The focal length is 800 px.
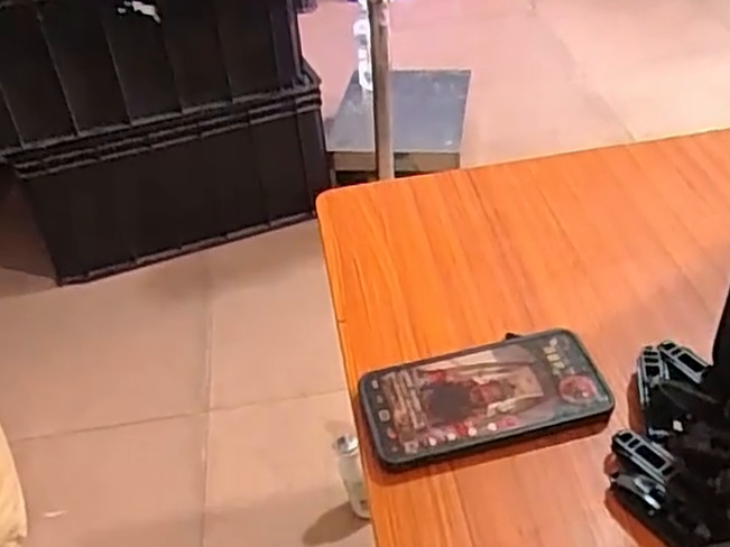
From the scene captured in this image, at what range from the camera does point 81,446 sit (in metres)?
1.399

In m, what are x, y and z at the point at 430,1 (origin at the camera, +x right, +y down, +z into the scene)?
(0.230, -0.961, 2.820)

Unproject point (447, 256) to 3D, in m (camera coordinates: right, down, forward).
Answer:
(0.071, -0.015, 0.678)

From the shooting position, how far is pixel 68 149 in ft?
5.153

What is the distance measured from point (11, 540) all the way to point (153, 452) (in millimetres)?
248

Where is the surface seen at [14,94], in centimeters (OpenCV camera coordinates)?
(-63.4, -32.4, 147.8)

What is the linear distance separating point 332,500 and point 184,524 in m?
0.228

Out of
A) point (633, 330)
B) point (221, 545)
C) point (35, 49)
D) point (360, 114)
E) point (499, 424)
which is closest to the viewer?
point (499, 424)

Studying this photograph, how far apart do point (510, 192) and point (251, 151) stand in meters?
1.066

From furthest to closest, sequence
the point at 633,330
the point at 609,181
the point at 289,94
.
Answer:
the point at 289,94 > the point at 609,181 > the point at 633,330

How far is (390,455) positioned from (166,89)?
4.017 feet

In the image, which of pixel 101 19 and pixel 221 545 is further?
pixel 101 19

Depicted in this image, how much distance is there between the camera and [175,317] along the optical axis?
5.334 feet

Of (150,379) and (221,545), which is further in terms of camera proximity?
(150,379)

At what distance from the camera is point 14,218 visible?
211.4 centimetres

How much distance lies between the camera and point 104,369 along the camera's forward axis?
1.550 metres

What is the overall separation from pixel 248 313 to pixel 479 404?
43.79 inches

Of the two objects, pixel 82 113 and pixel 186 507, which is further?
pixel 82 113

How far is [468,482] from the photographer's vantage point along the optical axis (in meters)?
0.497

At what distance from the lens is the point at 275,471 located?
1300mm

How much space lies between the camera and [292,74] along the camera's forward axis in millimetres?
1747

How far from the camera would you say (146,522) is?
1.254m

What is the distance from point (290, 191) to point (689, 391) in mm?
1380
